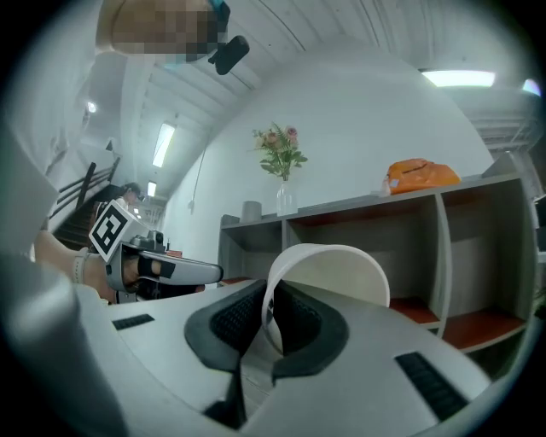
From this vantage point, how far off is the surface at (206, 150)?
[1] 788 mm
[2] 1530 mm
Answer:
2
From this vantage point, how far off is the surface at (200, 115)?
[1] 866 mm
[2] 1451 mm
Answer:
2
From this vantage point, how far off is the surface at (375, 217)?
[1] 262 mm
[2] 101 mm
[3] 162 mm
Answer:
1
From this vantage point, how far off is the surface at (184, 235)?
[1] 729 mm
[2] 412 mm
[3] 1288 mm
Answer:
3
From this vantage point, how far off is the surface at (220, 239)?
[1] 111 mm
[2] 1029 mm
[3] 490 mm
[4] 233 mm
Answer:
3
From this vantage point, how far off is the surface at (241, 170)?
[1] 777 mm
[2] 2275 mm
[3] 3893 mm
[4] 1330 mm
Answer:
1
